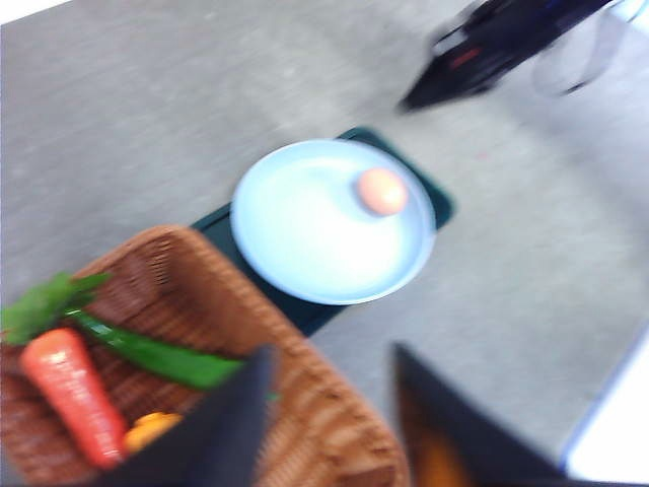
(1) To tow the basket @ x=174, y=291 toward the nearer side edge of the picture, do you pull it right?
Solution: no
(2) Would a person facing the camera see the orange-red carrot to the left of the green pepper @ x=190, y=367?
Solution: no
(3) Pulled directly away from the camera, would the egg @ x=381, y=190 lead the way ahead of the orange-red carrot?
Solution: yes
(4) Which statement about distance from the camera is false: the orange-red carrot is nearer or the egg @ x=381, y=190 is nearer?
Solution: the egg is nearer
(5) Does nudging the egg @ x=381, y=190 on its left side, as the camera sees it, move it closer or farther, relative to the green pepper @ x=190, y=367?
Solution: farther
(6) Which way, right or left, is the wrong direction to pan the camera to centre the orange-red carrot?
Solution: right
